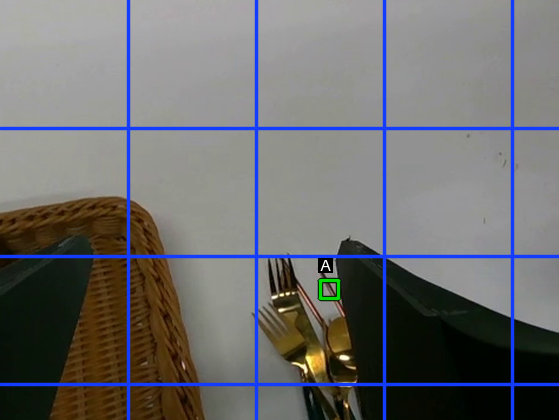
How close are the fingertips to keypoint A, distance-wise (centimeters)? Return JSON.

{"answer_cm": 29.0}

